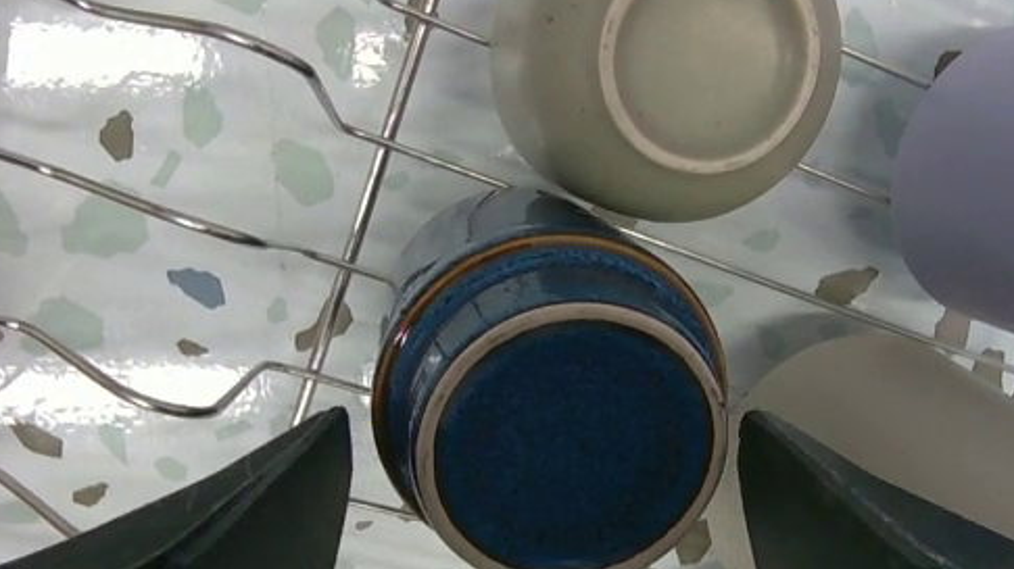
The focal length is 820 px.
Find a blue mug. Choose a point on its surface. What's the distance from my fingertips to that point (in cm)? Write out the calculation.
Where the fingertips would meet: pixel (542, 432), depth ≈ 14.9 cm
Blue mug: pixel (549, 426), depth ≈ 12.7 cm
Forward = object depth - fingertip depth = 12.7 - 14.9 = -2.2 cm
Right of the fingertips ≈ 0.1 cm
Down from the fingertips ≈ -0.4 cm
Distance = √(forward² + right² + down²) = √((-2.2)² + 0.1² + (-0.4)²) = 2.2 cm
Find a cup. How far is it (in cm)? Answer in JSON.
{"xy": [666, 34], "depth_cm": 13.9}
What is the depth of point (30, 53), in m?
0.199
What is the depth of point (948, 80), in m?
0.196
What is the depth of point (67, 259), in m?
0.215
